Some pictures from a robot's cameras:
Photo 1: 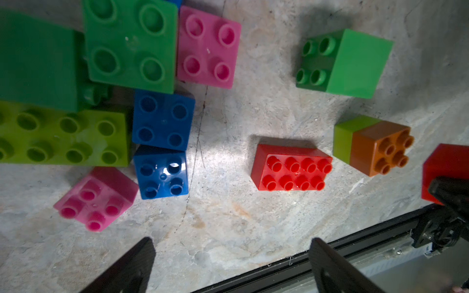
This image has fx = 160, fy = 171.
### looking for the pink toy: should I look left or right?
Left.

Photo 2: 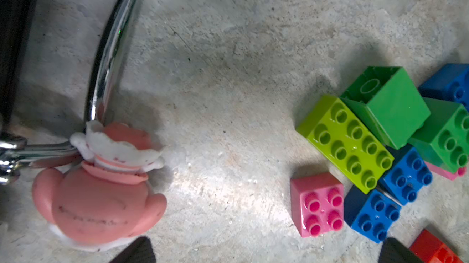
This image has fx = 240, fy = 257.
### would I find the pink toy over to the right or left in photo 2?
Right.

